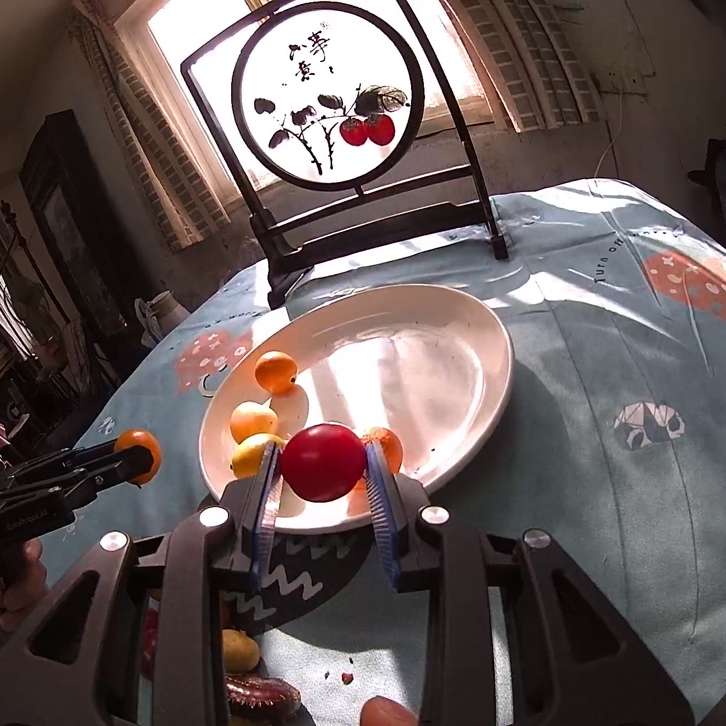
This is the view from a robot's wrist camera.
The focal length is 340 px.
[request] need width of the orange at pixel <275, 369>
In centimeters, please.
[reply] 4.0 cm wide.
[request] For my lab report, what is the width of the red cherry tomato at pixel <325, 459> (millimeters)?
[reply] 29 mm
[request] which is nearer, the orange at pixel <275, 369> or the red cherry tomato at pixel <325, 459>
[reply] The red cherry tomato, by the look of it.
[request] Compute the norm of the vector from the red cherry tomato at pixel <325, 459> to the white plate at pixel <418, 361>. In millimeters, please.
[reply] Straight line: 188 mm.
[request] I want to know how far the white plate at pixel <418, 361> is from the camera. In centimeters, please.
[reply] The white plate at pixel <418, 361> sits about 27.9 cm away.
